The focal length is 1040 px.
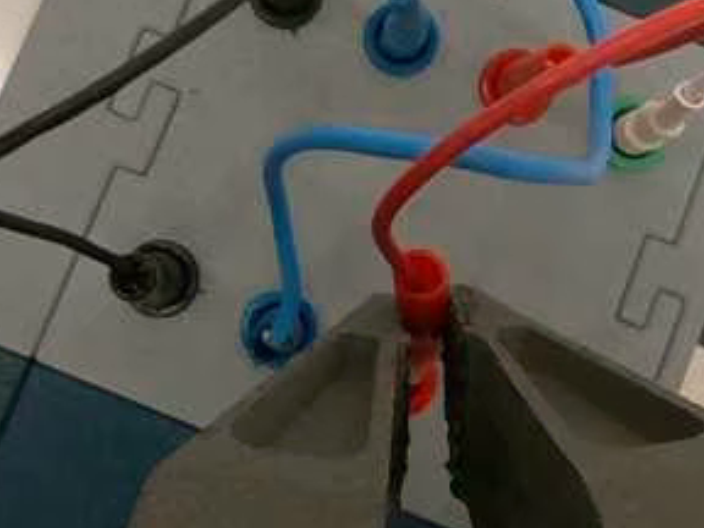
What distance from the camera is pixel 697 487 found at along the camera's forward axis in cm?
8.3

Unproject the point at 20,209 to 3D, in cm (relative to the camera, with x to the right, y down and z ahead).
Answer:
(-6.0, -1.0, 19.1)

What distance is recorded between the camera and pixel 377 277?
194mm

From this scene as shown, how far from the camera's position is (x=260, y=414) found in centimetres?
9.7

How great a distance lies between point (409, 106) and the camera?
194 millimetres

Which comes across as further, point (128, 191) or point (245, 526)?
point (128, 191)

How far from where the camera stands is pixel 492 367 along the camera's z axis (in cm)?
11.0

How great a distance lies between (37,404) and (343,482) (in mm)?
120

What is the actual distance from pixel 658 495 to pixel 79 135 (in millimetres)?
138

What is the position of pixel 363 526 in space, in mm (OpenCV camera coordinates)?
(1, 19, 79)

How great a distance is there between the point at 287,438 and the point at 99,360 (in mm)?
106

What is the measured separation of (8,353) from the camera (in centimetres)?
19.1

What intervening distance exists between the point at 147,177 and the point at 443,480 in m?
0.08

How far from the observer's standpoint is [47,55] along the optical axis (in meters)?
0.19

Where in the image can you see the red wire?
(543, 103)

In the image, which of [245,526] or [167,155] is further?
[167,155]

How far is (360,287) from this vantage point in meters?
0.19
